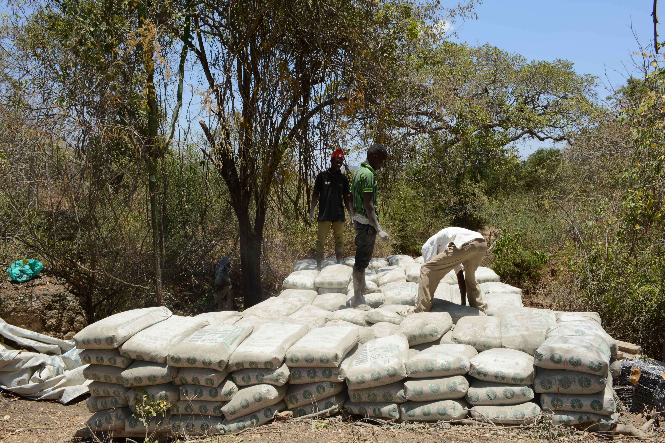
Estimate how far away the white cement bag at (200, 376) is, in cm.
305.7
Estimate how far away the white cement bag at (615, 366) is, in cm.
306.8
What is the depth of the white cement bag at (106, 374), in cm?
330.3
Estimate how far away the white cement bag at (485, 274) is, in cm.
512.5
